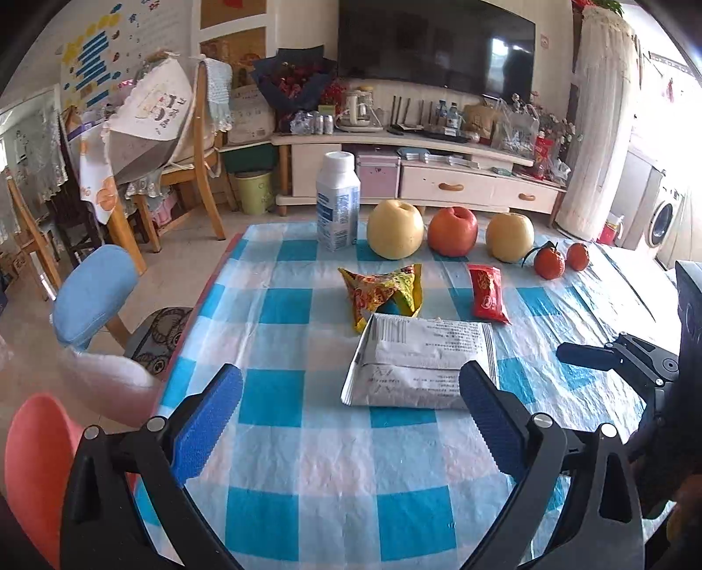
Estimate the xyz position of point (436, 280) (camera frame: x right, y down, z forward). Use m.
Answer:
(0.108, -0.013, 0.340)

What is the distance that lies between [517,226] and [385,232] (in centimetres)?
20.2

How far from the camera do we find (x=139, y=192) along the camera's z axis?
0.93m

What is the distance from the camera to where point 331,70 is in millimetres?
1044

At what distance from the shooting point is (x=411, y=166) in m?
1.24

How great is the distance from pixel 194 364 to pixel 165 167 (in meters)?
1.18

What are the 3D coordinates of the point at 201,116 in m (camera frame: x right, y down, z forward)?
(-0.638, -0.730, 0.829)

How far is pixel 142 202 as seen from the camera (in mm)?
997

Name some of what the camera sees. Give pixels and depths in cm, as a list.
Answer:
- silver-white flat wrapper (421, 364): 21.9 cm
- crumpled yellow-green wrapper (384, 294): 27.0 cm
- red snack packet (487, 294): 28.5 cm
- blue-checked tablecloth (307, 461): 17.4 cm
- TV cabinet (439, 176): 127.0 cm
- red apple (452, 230): 34.8 cm

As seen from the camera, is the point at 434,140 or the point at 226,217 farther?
the point at 226,217

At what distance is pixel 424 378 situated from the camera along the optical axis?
0.696 feet

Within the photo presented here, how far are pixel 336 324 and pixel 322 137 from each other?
1.14m

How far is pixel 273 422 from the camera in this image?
0.20 metres

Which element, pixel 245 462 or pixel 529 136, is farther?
pixel 529 136

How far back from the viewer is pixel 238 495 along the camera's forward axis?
0.14 m

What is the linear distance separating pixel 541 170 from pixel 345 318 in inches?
65.95

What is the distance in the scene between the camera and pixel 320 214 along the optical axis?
0.36 meters

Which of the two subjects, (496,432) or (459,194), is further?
(459,194)
